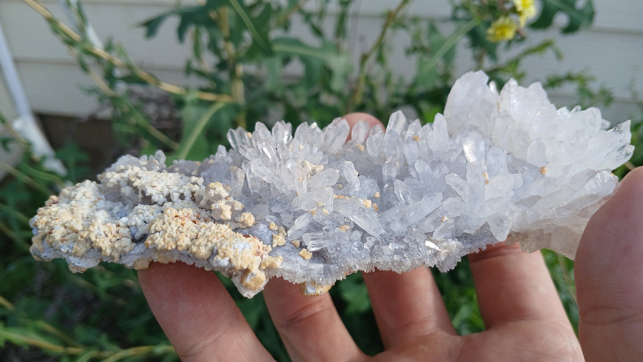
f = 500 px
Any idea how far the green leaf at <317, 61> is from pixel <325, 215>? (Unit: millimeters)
Approximately 142 millimeters
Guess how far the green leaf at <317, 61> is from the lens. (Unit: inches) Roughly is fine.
Approximately 12 inches
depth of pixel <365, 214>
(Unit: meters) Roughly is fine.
Approximately 0.19 meters
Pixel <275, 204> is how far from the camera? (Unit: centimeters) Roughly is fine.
Approximately 20 centimeters
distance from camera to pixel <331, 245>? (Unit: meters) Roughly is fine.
Approximately 0.19 meters
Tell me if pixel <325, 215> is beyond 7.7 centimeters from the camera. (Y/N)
Y
